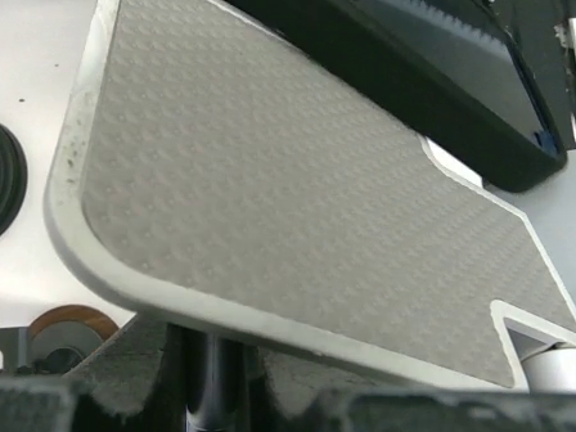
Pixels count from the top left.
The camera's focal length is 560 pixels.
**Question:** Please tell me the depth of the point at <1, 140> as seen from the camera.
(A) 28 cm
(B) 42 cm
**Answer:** B

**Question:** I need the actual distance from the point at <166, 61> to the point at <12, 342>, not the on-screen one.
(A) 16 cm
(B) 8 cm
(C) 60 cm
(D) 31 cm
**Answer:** D

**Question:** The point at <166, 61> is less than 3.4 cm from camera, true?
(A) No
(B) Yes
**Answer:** A

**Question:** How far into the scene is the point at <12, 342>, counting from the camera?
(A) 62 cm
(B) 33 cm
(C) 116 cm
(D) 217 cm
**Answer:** B

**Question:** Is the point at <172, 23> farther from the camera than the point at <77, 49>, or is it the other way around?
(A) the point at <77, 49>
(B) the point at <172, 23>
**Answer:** A

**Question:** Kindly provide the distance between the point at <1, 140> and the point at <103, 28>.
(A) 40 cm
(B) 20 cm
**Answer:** A

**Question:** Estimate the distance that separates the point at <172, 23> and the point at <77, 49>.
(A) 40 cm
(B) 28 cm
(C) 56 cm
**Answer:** A

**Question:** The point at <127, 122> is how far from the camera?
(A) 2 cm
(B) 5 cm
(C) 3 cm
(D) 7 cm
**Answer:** D

